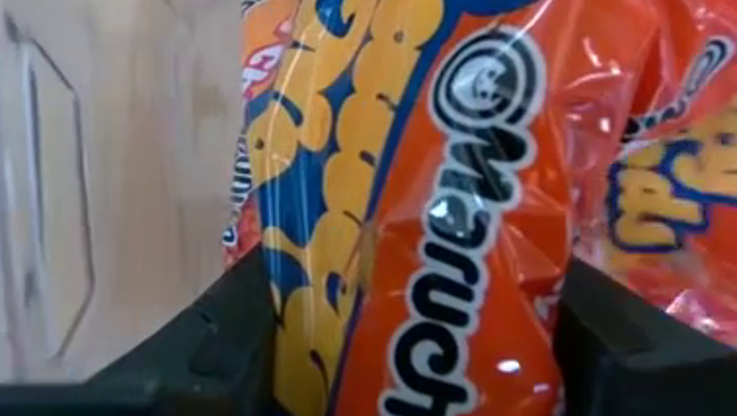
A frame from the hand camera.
For this image, is the camera closer to the surface at 231,278 or not, when compared with the surface at 108,172?
yes

what is distance between the surface at 622,368 and the surface at 231,278
(Unit: inches)
roughly 1.9 in

camera to the surface at 622,368 distance pls
(Unit: inches)
roughly 2.5 in

